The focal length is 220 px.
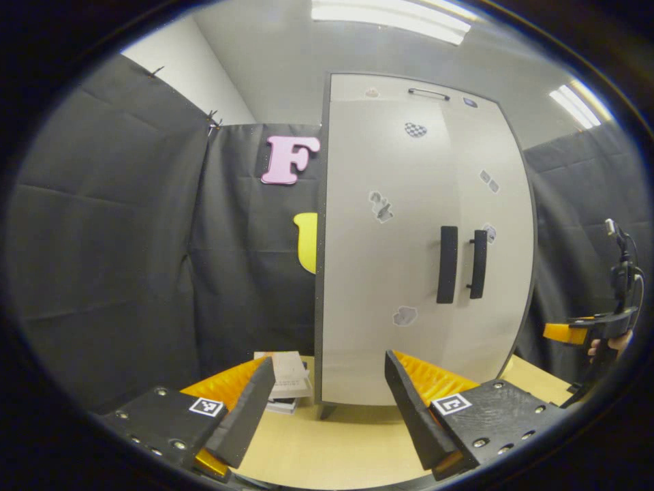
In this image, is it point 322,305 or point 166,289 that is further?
point 166,289

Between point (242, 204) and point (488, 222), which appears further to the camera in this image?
point (242, 204)

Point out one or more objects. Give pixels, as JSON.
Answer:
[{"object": "table", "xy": [322, 450]}]

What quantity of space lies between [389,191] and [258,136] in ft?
3.066

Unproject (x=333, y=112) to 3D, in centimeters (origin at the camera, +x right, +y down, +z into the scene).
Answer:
(1.7, -35.8, 42.6)

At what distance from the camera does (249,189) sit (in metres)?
0.999

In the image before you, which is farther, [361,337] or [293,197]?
[293,197]

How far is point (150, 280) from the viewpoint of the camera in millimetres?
655

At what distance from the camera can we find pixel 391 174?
0.402 m

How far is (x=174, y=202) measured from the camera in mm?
811

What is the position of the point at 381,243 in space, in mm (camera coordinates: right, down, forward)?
(103, -5, 405)

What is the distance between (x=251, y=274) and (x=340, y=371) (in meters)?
0.717

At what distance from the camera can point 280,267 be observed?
999 mm

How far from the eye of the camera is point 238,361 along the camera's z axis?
897mm

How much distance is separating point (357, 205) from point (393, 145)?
0.568ft

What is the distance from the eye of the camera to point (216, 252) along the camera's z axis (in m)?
0.931

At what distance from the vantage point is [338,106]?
42.2 cm

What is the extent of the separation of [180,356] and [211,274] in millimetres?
490
